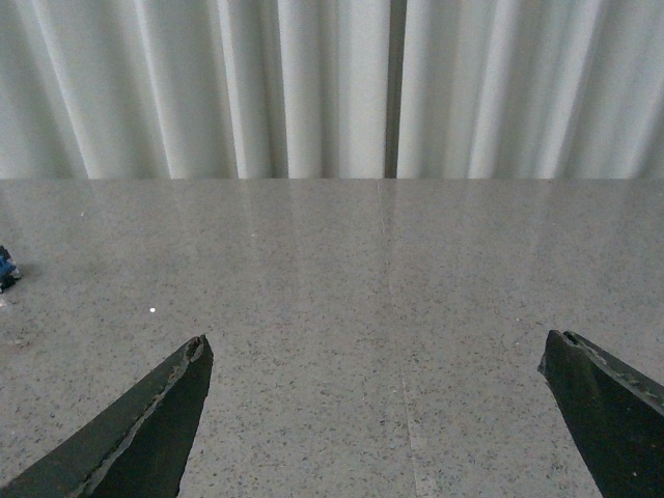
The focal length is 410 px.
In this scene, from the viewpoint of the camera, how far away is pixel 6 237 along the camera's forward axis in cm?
50.0

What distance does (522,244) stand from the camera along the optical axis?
0.476m

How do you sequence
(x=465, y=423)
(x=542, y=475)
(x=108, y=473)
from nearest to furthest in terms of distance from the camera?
(x=108, y=473), (x=542, y=475), (x=465, y=423)

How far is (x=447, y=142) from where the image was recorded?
668mm

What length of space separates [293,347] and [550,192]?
0.482 meters

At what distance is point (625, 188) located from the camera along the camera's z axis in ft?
2.054

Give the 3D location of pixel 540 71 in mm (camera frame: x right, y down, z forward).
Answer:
(305, -269, 603)

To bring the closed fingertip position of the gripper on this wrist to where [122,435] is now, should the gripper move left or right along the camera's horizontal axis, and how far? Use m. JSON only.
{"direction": "left", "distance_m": 0.042}

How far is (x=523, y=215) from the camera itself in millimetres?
543

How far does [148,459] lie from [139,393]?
0.011 m

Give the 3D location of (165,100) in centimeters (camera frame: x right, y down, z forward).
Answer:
(-24.9, -22.9, 61.2)

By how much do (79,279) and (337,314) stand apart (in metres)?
0.269

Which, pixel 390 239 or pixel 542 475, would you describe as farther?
pixel 390 239

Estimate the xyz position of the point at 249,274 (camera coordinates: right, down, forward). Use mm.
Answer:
(-85, 21, 422)

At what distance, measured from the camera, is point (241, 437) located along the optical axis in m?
0.260

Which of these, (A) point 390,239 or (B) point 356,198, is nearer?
(A) point 390,239

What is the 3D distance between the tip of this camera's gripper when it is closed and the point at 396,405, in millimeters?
202

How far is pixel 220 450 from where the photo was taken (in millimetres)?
253

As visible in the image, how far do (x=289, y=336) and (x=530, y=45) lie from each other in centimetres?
54.0

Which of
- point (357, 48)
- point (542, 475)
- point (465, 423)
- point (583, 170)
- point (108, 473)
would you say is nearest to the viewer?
point (108, 473)

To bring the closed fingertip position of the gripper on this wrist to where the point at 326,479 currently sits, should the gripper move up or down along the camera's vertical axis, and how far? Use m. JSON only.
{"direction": "down", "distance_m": 0.108}

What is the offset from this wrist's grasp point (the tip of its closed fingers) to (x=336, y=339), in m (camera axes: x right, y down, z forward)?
(-0.004, 0.048, 0.238)

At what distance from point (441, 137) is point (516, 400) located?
0.479 m

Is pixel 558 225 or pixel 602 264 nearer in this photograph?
pixel 602 264

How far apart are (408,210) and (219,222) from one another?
0.818 ft

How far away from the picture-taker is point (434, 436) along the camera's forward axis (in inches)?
10.26

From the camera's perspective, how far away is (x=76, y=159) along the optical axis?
2.279 feet
